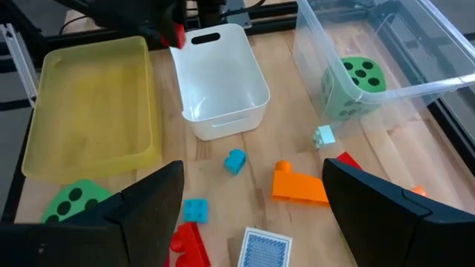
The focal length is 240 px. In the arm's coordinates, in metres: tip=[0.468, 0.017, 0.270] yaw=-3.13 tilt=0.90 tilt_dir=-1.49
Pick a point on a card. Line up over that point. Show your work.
Card: pixel (265, 248)
Going straight down, the gripper lands at: (259, 241)
Gap right in the picture ≈ 0.007 m
Gap up in the picture ≈ -0.010 m
Picture right, in the arm's axes = (cos(yaw), sin(yaw)) = (cos(-3.13), sin(-3.13)) = (-1.000, -0.012)
Picture up, in the arm's axes = (-sin(yaw), cos(yaw)) = (0.012, -1.000)
Move = gap right × picture right + gap up × picture up = 0.007 × (-1.000, -0.012) + (-0.010) × (0.012, -1.000) = (-0.007, 0.010) m
New position = tip + move = (0.468, 0.017) + (-0.007, 0.010) = (0.461, 0.027) m
Length of the move = √((-0.007)² + 0.010²) = 0.012 m
Already lined up (within 0.02 m)? 0.012 < 0.02, so yes
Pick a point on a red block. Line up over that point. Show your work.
Red block: pixel (180, 35)
Going straight down, the gripper lands at: (259, 241)
Gap right in the picture ≈ -0.102 m
Gap up in the picture ≈ 0.258 m
Picture right, in the arm's axes = (cos(yaw), sin(yaw)) = (cos(-3.13), sin(-3.13)) = (-1.000, -0.012)
Picture up, in the arm's axes = (-sin(yaw), cos(yaw)) = (0.012, -1.000)
Move = gap right × picture right + gap up × picture up = -0.102 × (-1.000, -0.012) + 0.258 × (0.012, -1.000) = (0.105, -0.257) m
New position = tip + move = (0.468, 0.017) + (0.105, -0.257) = (0.573, -0.240) m
Length of the move = √(0.105² + (-0.257)²) = 0.278 m
Already lined up (within 0.02 m)? 0.278 ≥ 0.02, so no
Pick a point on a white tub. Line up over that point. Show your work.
White tub: pixel (223, 81)
Going straight down, the gripper lands at: (259, 241)
Gap right in the picture ≈ -0.058 m
Gap up in the picture ≈ 0.294 m
Picture right, in the arm's axes = (cos(yaw), sin(yaw)) = (cos(-3.13), sin(-3.13)) = (-1.000, -0.012)
Picture up, in the arm's axes = (-sin(yaw), cos(yaw)) = (0.012, -1.000)
Move = gap right × picture right + gap up × picture up = -0.058 × (-1.000, -0.012) + 0.294 × (0.012, -1.000) = (0.062, -0.293) m
New position = tip + move = (0.468, 0.017) + (0.062, -0.293) = (0.530, -0.276) m
Length of the move = √(0.062² + (-0.293)²) = 0.299 m
Already lined up (within 0.02 m)? 0.299 ≥ 0.02, so no
